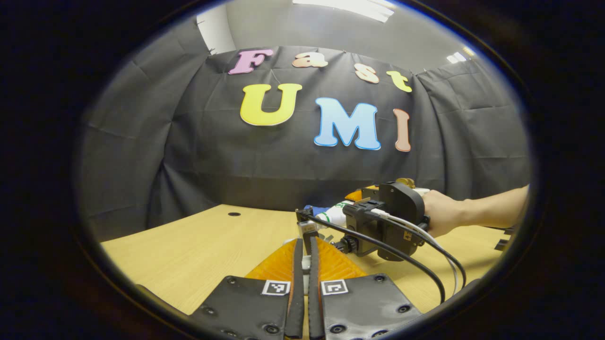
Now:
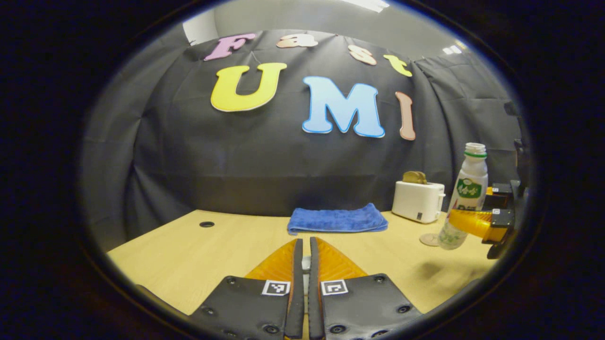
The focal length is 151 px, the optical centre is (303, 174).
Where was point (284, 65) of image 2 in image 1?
[300, 86]
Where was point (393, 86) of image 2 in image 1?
[393, 102]
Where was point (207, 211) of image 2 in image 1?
[231, 205]
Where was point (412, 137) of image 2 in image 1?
[407, 149]
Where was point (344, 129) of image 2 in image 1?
[347, 143]
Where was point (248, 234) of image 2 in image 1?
[269, 221]
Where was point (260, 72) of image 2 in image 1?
[280, 91]
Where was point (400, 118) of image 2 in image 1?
[396, 133]
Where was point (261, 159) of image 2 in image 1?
[281, 164]
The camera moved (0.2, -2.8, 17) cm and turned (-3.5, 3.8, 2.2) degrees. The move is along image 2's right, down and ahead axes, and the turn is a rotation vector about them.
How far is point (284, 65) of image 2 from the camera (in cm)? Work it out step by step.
In image 1: (300, 86)
Lens distortion: too large to triangulate
Depth ≈ 57.0 cm
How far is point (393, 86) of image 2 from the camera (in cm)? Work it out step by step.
In image 1: (393, 102)
Lens distortion: too large to triangulate
Depth ≈ 64.9 cm
